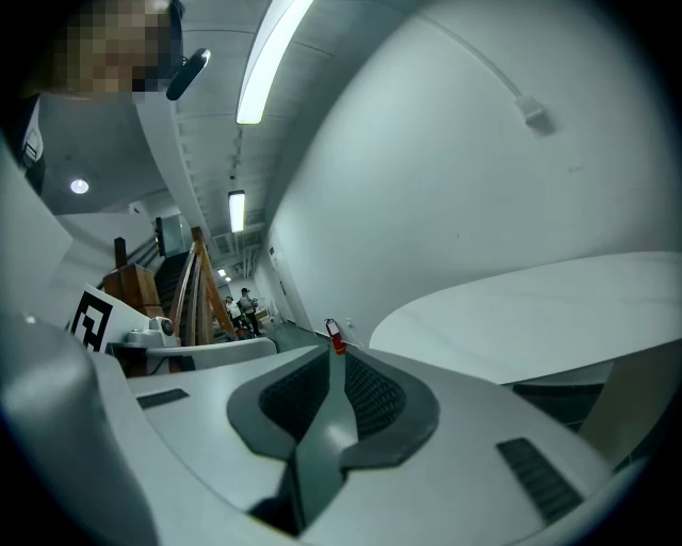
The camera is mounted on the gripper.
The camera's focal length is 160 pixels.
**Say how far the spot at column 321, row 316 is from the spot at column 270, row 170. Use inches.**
86.4 inches

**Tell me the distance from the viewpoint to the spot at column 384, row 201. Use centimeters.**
90.3 centimeters

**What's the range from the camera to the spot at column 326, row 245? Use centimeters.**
156.1 centimeters

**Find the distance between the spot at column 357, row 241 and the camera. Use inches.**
47.7 inches

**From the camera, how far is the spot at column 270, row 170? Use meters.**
1.910 meters

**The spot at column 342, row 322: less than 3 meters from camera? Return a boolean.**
True

